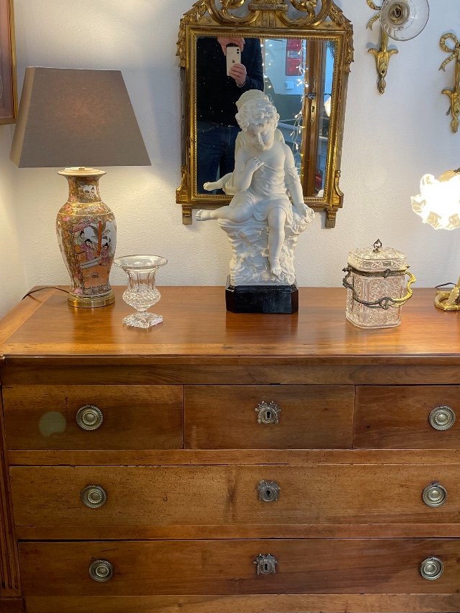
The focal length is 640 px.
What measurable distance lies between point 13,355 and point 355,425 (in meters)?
0.86

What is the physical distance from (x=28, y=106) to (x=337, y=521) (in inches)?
53.3

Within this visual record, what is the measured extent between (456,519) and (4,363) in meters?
1.24

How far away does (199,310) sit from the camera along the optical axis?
6.16 feet

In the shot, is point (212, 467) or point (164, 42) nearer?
point (212, 467)

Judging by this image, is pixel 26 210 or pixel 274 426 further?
pixel 26 210

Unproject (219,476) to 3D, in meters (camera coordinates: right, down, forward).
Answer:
(-0.03, 0.44, 1.66)

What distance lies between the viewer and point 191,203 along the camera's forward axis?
2.07 metres

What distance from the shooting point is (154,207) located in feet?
6.88

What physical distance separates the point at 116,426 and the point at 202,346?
30cm

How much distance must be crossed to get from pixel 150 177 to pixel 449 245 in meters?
1.02

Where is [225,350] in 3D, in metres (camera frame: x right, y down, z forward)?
(-0.01, 0.11, 1.57)

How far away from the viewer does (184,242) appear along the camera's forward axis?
2132 millimetres

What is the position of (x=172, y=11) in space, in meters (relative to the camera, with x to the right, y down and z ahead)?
(-0.17, -0.89, 1.94)

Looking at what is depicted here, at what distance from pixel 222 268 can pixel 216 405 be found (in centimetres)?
66

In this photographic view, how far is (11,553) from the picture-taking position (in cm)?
172

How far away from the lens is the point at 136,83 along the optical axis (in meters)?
2.00

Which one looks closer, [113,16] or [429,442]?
[429,442]

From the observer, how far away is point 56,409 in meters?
1.62

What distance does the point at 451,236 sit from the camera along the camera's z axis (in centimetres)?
214

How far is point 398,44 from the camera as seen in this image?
1970 millimetres
